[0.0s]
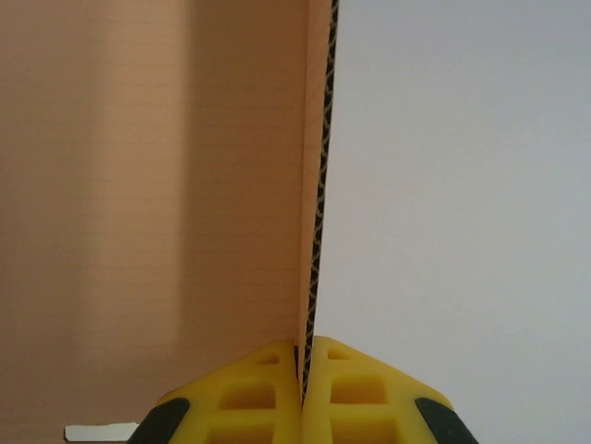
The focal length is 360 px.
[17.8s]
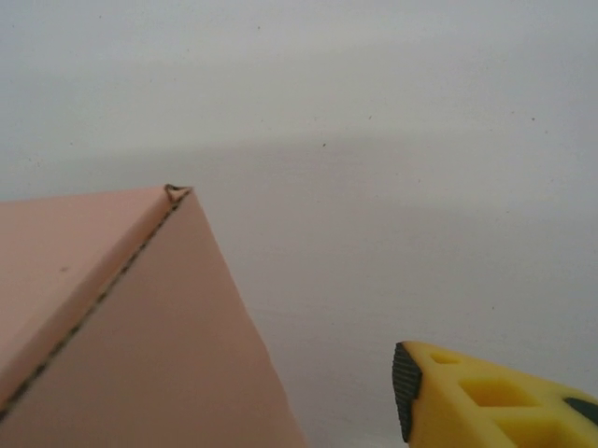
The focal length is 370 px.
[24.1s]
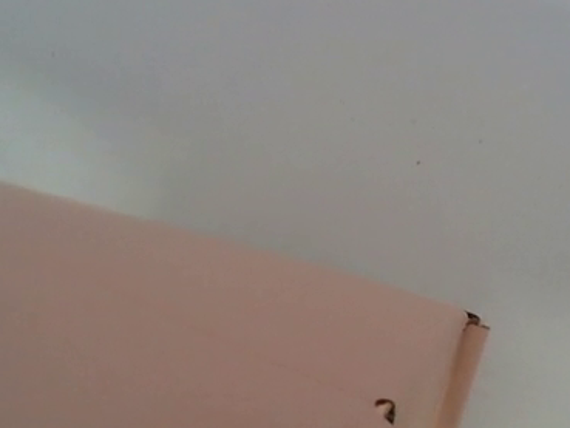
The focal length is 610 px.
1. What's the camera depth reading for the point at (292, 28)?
27.9 cm
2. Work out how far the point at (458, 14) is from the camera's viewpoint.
26.6 cm
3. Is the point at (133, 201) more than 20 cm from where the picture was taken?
yes
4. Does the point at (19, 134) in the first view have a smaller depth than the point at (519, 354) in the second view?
yes
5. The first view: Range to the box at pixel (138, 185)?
9.8 cm
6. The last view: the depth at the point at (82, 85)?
29.1 cm
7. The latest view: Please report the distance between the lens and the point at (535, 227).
23.2 cm
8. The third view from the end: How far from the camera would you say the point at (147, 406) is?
10.9 cm
